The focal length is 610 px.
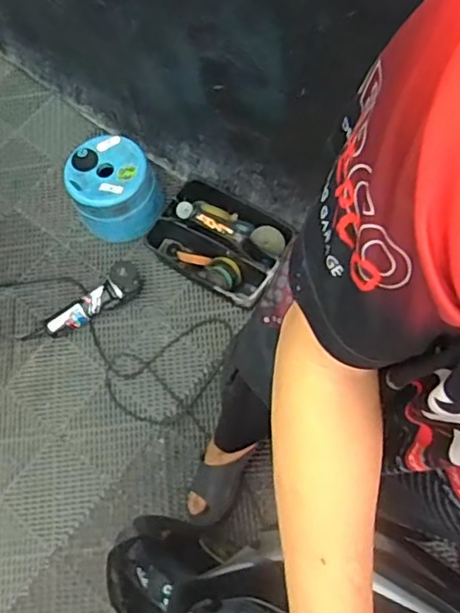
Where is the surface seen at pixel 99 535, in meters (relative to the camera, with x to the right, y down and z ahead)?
(-0.312, 0.547, 1.487)

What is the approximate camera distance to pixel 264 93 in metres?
1.180

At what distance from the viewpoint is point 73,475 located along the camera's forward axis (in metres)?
1.538

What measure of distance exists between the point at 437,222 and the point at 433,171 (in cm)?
2.0

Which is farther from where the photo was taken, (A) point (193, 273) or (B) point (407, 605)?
(A) point (193, 273)

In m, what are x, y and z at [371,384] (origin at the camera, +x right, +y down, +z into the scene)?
(0.088, 0.048, 0.379)

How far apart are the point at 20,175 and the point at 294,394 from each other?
5.630ft

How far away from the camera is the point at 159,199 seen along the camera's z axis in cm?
172.3

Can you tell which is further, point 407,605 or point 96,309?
point 96,309

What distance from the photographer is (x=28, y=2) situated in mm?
1543

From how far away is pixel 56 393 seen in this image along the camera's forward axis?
5.245ft

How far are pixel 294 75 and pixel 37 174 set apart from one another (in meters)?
1.141

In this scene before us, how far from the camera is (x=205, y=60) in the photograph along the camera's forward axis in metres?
1.209

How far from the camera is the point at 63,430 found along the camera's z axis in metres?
1.572

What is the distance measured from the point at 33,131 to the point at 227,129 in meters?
0.818

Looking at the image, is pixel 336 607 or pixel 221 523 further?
pixel 221 523

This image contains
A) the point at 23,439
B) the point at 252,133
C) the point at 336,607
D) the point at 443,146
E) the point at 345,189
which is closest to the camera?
the point at 443,146

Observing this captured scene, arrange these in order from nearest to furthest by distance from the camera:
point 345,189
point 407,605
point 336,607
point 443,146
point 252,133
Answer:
1. point 443,146
2. point 345,189
3. point 336,607
4. point 407,605
5. point 252,133

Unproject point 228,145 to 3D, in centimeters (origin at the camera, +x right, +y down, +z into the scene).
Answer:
(-0.5, -40.9, 151.2)

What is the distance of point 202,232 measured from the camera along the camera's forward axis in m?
1.605

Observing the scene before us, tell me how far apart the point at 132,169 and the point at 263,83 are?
0.576 m

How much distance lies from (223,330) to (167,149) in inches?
21.62

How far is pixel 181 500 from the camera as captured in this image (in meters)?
1.492
